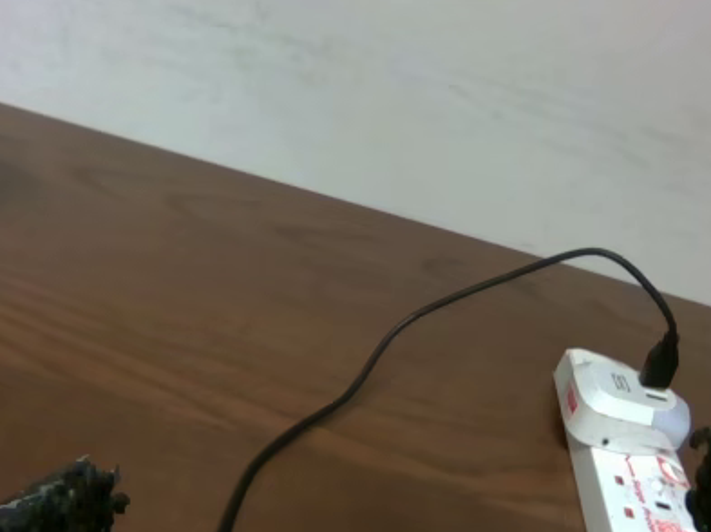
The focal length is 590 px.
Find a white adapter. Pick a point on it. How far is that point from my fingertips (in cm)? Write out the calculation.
Where the fingertips would meet: pixel (383, 507), depth ≈ 9.5 cm
White adapter: pixel (626, 420), depth ≈ 32.8 cm
Ahead = object depth - fingertip depth = 32.8 - 9.5 = 23.3 cm
Right of the fingertips ≈ 13.6 cm
Down from the fingertips ≈ 3.8 cm
Total distance = √(ahead² + right² + down²) = √(23.3² + 13.6² + 3.8²) = 27.2 cm
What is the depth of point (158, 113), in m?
0.612
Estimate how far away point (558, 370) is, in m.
0.391
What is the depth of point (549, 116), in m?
0.554
